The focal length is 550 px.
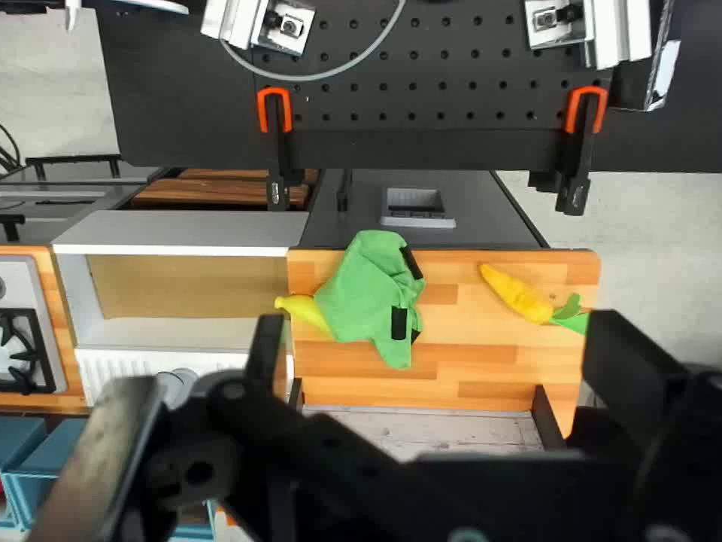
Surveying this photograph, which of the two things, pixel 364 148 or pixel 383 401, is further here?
pixel 383 401

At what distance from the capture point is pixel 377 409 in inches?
31.09

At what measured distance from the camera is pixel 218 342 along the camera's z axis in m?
0.817

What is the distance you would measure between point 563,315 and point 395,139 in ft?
1.087

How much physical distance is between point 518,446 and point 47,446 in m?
0.654

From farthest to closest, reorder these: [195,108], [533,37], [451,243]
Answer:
[451,243] > [195,108] > [533,37]

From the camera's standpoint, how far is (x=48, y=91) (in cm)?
121.2

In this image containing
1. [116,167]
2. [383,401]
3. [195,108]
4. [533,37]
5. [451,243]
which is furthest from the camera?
[116,167]

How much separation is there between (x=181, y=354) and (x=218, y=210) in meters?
0.253

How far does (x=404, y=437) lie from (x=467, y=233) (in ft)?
0.930

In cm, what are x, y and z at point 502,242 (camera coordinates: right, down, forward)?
(18.1, -3.6, 71.2)

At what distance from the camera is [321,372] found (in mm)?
769

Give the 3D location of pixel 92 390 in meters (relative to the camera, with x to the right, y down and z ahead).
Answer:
(-0.410, 0.182, 0.829)

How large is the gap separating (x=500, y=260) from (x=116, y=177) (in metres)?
0.759

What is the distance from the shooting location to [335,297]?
2.175 ft

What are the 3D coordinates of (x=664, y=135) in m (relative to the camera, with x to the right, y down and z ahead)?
(0.267, -0.119, 0.494)

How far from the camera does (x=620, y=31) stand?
0.430 meters

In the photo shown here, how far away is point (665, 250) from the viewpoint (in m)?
1.257

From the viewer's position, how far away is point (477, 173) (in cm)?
101.7

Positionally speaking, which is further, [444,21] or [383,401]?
[383,401]

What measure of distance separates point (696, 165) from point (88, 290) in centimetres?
79.5

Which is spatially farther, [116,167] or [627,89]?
[116,167]

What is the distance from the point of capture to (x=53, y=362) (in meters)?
0.801
